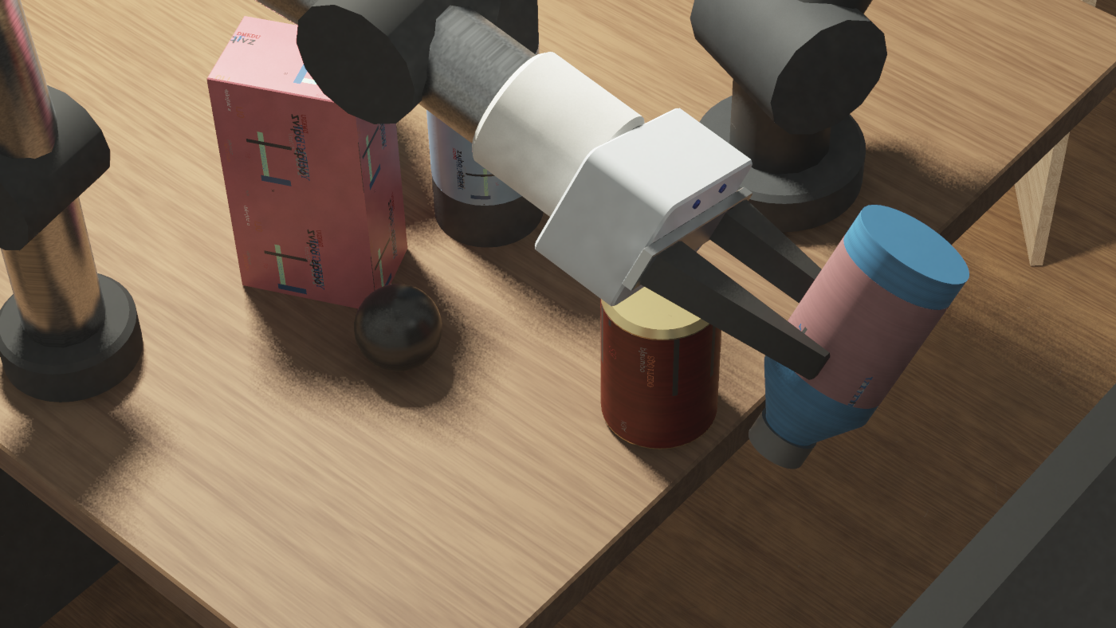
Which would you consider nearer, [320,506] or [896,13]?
[320,506]

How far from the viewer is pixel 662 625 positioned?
220.1cm

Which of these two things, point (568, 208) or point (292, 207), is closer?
point (568, 208)

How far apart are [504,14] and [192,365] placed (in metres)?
0.308

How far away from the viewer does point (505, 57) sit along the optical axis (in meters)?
1.057

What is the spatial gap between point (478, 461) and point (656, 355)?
143mm

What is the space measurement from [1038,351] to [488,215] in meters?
1.107

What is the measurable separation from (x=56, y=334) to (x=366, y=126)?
23.9 cm

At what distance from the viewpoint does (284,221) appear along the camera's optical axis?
1.441 meters

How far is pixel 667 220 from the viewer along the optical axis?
1001mm

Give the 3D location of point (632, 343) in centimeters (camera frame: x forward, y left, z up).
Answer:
(132.7, -4.4, -1.7)

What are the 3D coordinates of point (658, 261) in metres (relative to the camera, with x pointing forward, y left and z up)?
(1.001, -0.045, 0.023)

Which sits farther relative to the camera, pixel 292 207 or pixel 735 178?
pixel 292 207

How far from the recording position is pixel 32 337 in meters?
1.419

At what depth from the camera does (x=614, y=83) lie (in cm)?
163.5

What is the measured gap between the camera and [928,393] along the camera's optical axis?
7.880ft

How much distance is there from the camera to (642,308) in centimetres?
132.9

